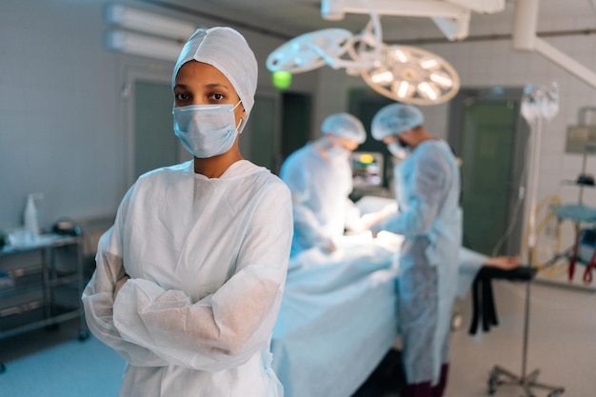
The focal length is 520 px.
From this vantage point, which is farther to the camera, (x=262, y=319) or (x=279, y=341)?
(x=279, y=341)

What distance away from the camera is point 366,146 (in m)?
5.36

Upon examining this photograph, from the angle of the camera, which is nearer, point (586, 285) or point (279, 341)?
point (279, 341)

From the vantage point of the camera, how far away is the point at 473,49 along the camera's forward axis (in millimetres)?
4992

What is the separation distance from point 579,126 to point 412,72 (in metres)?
2.84

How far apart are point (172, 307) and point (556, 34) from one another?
4.75 metres

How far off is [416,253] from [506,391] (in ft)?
2.99

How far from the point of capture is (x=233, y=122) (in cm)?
92

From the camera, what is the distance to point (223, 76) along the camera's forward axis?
0.88 meters

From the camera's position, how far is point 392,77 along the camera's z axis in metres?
2.55

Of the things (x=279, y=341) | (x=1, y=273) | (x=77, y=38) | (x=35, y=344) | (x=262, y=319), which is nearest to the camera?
(x=262, y=319)

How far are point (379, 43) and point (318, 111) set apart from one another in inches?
140

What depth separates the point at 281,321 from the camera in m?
1.96

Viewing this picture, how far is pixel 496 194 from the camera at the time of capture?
497cm

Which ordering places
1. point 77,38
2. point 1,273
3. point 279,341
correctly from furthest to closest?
point 77,38 > point 279,341 > point 1,273

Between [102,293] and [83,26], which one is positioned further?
[83,26]

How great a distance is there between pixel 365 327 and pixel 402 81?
3.86 feet

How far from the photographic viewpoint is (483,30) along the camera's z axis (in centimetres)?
488

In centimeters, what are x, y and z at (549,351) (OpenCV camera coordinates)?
(152, 93, 317)

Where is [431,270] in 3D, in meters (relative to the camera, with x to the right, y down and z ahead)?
(0.65, 0.35, 2.53)

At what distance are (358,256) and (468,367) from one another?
40.9 inches

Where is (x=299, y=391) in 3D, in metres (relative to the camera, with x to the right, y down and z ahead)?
(0.00, 0.67, 1.82)

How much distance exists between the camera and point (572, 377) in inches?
93.0
